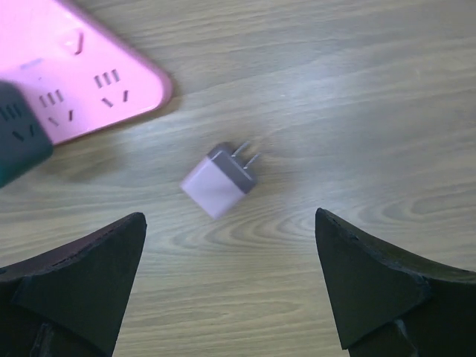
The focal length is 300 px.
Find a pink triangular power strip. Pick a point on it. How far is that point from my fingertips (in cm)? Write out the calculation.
Where the fingertips would meet: at (228, 218), depth ≈ 14.9 cm
Pink triangular power strip: at (85, 82), depth ≈ 19.3 cm
Forward = object depth − fingertip depth = 19.3 − 14.9 = 4.4 cm
Right of the fingertips ≈ -9.7 cm
Down from the fingertips ≈ -8.4 cm
Distance = √(forward² + right² + down²) = √(4.4² + (-9.7)² + (-8.4)²) = 13.6 cm
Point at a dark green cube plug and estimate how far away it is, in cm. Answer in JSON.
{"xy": [25, 144], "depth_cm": 18.4}
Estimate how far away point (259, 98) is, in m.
0.230
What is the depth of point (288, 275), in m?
0.256
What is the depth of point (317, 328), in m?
0.265
